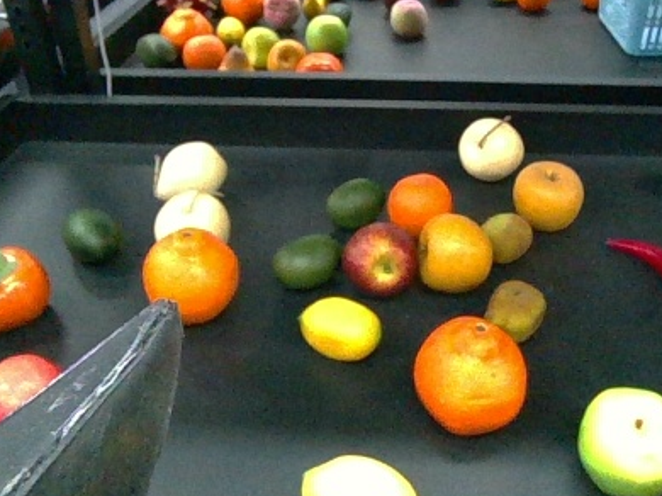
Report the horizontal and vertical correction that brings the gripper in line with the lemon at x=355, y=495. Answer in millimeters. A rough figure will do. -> left by 38 mm, down by 378 mm
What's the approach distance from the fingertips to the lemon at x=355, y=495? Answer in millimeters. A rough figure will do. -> 233 mm
